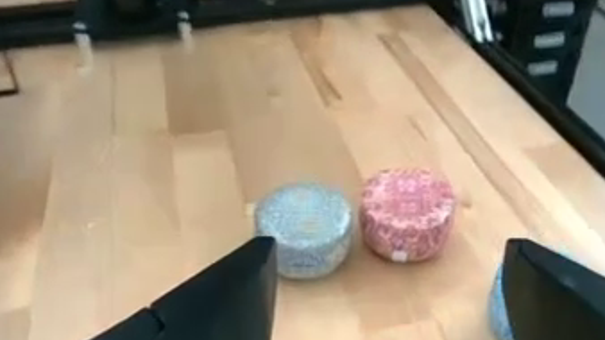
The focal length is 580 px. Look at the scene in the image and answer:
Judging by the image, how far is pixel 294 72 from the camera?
584mm

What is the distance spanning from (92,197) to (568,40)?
2.162 ft

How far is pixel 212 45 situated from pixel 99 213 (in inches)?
10.47

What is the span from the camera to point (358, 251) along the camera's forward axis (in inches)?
15.53

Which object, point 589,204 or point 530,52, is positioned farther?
point 530,52

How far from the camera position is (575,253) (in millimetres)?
390

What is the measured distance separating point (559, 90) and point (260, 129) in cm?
52.7

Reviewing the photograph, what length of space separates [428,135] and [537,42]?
1.236 ft

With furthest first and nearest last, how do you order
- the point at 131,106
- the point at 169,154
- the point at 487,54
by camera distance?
1. the point at 487,54
2. the point at 131,106
3. the point at 169,154

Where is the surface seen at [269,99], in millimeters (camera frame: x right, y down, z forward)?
(-30, -66, 545)

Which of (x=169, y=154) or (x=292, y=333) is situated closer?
(x=292, y=333)

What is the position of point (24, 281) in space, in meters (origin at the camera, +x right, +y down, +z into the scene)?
(-0.178, 0.072, 0.380)

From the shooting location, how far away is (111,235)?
412mm

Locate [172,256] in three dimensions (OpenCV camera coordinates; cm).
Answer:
(-8.7, 5.8, 39.6)

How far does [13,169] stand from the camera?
0.471 m

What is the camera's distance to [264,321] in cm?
9.5

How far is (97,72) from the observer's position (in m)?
0.589

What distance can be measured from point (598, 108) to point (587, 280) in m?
2.021

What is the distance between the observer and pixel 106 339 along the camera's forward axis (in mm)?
68

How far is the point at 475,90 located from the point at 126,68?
349 mm

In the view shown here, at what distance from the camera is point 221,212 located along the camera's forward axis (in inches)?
16.83

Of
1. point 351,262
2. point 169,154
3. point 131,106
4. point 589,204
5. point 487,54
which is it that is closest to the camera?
point 351,262

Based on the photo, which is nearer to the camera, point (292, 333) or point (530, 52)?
point (292, 333)
